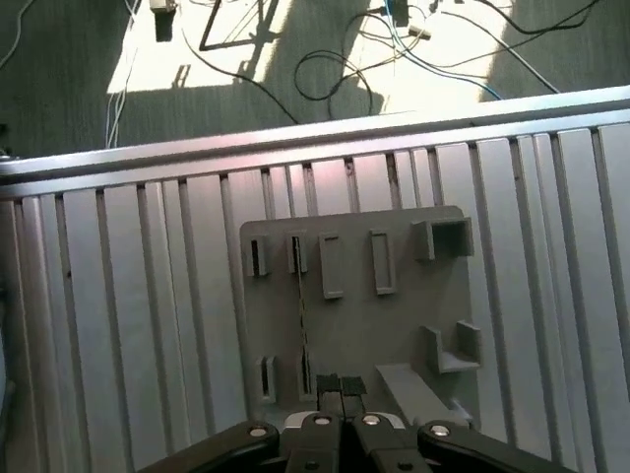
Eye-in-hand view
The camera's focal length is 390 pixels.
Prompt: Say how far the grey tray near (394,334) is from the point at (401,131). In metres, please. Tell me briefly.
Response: It's about 0.191 m.

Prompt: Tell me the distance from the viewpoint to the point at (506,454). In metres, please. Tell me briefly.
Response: Approximately 0.099 m.

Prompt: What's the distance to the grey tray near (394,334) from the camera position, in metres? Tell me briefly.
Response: Depth: 0.356 m.

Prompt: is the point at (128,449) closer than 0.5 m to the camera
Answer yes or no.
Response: Yes.

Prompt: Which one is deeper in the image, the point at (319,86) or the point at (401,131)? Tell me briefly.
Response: The point at (319,86), by depth.

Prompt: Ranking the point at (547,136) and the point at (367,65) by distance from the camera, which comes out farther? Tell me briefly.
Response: The point at (367,65) lies farther out.

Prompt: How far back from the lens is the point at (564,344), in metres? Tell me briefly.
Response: Approximately 0.362 m.

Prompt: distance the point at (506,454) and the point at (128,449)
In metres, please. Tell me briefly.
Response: Roughly 0.373 m.

